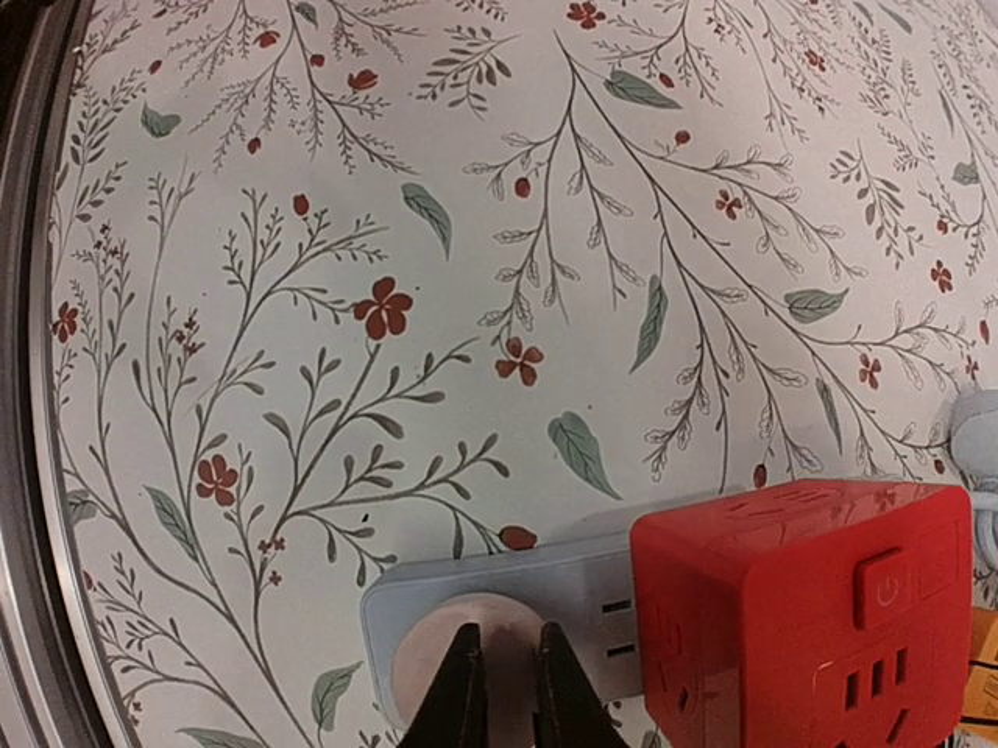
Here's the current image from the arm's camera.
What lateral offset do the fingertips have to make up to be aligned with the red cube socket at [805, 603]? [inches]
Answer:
1.9 inches right
